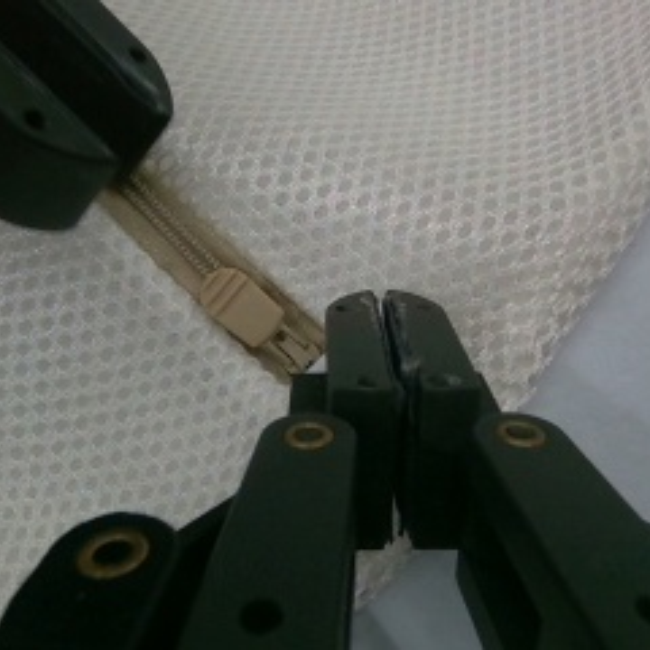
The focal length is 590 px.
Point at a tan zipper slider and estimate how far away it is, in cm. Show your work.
Pixel: (236, 304)
Opposite edges: (207, 278), (308, 364)
Size in the image = sqrt((308 - 207)**2 + (364 - 278)**2) = 133 px
Actual size ~ 2.4 cm
Depth = focal length * actual size / size in the image = 590 * 2.4 / 133 = 10.6 cm
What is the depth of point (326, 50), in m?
0.14
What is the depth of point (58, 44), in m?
0.10
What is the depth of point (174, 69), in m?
0.13
